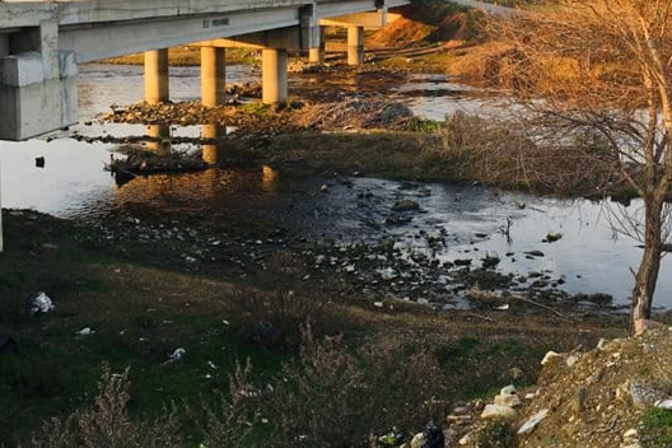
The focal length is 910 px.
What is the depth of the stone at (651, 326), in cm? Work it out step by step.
Edges: (634, 332), (665, 326)
Physical span ≈ 35.1 cm
Apparent span = √((665 - 634)² + (332 - 326)²) = 32 px
Distance = focal length · physical span / apparent span = 910 · 35.1 / 32 = 998.2 cm
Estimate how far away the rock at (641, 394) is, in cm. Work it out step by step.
Edges: (619, 384), (658, 403)
Physical span ≈ 32.9 cm
Apparent span = √((658 - 619)² + (403 - 384)²) = 43 px
Distance = focal length · physical span / apparent span = 910 · 32.9 / 43 = 696.3 cm
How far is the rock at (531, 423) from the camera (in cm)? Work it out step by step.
Edges: (520, 434), (546, 408)
Physical span ≈ 30.4 cm
Apparent span = √((546 - 520)² + (434 - 408)²) = 37 px
Distance = focal length · physical span / apparent span = 910 · 30.4 / 37 = 747.7 cm
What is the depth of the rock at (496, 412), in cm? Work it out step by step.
Edges: (482, 412), (516, 411)
Physical span ≈ 30.8 cm
Apparent span = √((516 - 482)² + (412 - 411)²) = 34 px
Distance = focal length · physical span / apparent span = 910 · 30.8 / 34 = 824.4 cm
